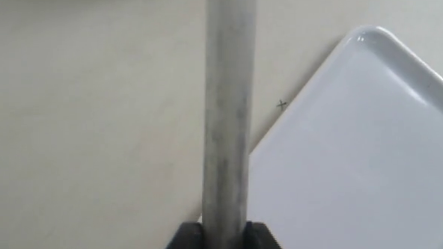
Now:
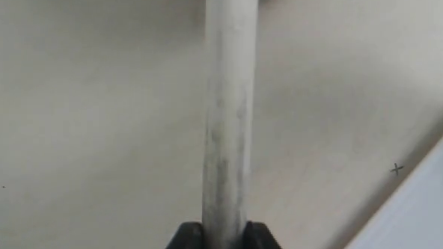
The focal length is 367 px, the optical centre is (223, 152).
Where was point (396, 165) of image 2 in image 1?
[281, 101]
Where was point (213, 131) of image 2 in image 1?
moved
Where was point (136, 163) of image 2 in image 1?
[56, 100]
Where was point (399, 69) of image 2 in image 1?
[278, 25]
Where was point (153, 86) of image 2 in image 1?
[71, 35]
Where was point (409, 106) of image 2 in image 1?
[289, 54]
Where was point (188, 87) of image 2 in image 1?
[103, 36]
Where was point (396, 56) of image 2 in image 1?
[275, 15]
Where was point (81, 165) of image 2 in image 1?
[4, 102]
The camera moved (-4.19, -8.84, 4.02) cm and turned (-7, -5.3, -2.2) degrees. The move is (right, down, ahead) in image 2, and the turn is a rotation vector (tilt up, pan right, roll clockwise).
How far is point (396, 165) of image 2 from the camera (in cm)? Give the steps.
Match in image 1: (281, 101)
Lens distortion: small
Without the rotation = (281, 101) rotated by (7, 5.3, 2.2) degrees = (321, 56)
Shift in y = 56 - 165 = -109 px
Pixels from centre = 56 - 152 = -96 px
Depth = (focal length · move down - pixels from centre · move ahead) / shift = (367 · (-8.84) - (-96) · 4.02) / (-109) = (-3244.28 - (-385.92)) / (-109) = -2858.36 / (-109) = 26.2 cm
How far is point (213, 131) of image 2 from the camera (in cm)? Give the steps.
Match in image 1: it moved, so can't triangulate
Depth by eye ≈ 10.0 cm
